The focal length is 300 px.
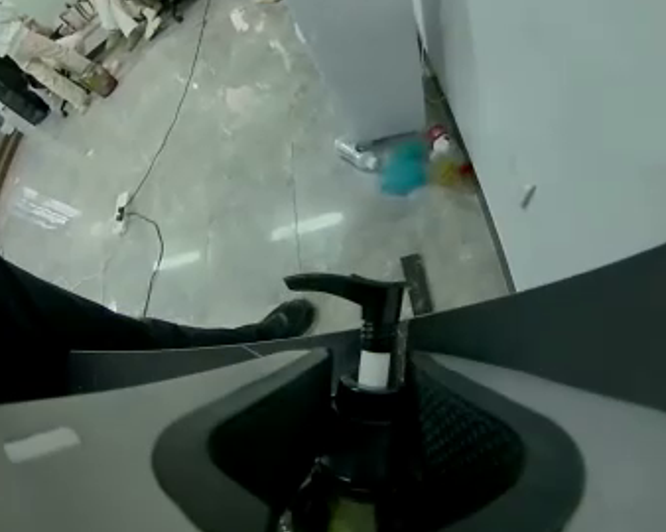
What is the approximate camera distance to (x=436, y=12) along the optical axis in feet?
1.898

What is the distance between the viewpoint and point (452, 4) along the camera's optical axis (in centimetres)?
45.4

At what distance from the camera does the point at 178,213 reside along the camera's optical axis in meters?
1.445

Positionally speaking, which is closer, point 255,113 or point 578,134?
point 578,134

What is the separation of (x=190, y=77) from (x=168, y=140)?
0.529m

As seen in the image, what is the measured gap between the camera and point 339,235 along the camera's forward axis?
1.109 metres

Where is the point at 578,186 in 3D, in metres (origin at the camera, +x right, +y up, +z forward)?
(0.315, 0.093, 0.295)

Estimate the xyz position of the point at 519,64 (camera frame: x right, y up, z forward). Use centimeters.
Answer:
(26.7, 28.9, 31.5)

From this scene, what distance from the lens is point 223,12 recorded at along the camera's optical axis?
1833mm

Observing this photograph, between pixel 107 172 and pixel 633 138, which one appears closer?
pixel 633 138

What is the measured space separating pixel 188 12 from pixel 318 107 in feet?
7.147

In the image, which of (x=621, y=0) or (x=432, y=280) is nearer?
(x=621, y=0)

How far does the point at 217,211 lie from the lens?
135.0 cm

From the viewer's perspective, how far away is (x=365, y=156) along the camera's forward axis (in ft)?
3.493

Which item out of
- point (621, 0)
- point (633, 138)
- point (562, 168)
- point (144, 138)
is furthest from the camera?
point (144, 138)

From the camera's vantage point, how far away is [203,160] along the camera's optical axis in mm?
1465

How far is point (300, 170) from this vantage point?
4.043ft

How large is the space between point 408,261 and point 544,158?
658 millimetres

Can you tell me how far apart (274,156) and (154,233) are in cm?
77.2

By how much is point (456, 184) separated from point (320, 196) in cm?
53.2

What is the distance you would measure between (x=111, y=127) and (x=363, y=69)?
2.283 metres

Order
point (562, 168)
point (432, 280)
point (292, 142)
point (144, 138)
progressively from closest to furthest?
point (562, 168)
point (432, 280)
point (292, 142)
point (144, 138)

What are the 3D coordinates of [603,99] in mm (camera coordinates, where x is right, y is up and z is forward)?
(260, 152, 185)
